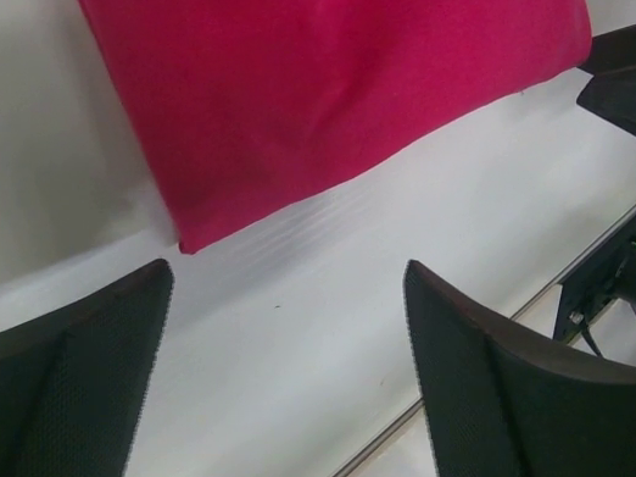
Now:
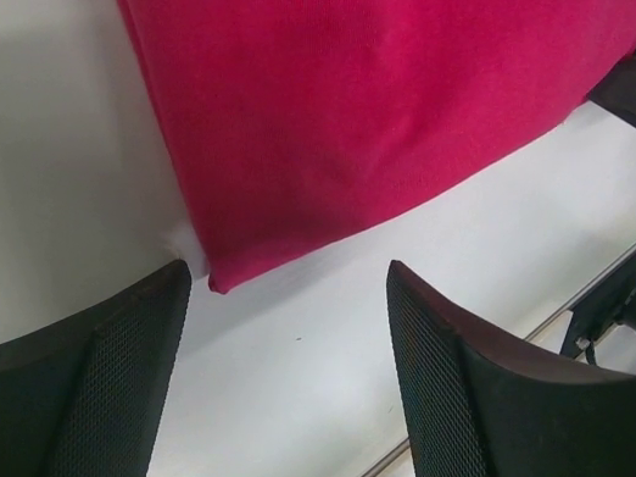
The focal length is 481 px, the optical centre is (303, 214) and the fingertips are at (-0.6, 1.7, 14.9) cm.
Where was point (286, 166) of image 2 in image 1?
[236, 130]
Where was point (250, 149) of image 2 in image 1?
[203, 119]
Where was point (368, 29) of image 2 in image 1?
[299, 1]
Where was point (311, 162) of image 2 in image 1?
[257, 126]
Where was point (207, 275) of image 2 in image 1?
[177, 242]
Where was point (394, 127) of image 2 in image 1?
[330, 90]
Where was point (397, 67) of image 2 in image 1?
[329, 35]
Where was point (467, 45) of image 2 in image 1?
[392, 12]
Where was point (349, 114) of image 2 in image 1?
[288, 79]
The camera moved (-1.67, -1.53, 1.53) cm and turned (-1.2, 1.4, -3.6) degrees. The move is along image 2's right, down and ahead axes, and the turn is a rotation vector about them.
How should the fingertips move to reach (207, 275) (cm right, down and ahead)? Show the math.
Same point in image 1: (177, 242)
Lens distortion: small
Corrected for the turn = (177, 242) rotated by (1.2, -1.4, 3.6) degrees = (163, 224)
Parallax in y = 224 − 275 = -51 px
Pixels from centre = 224 − 214 = 10 px
Depth = (focal length × move down − pixels from centre × move ahead) ÷ parallax = (481 × (-1.53) − 10 × 1.53) ÷ (-51) = (-735.93 − 15.3) ÷ (-51) = -751.23 ÷ (-51) = 14.7 cm
Right of the camera = (x − centre x) × depth ÷ focal length = (207 − 303) × 14.7 ÷ 481 = -2.9 cm
Down from the camera = (y − centre y) × depth ÷ focal length = (275 − 214) × 14.7 ÷ 481 = 1.9 cm
From the fingertips = (right, down, depth) − fingertips = (-2.9, 1.9, 14.7) − (-0.6, 1.7, 14.9) = (-2.3, 0.2, -0.2) cm
Between the fingers? maybe
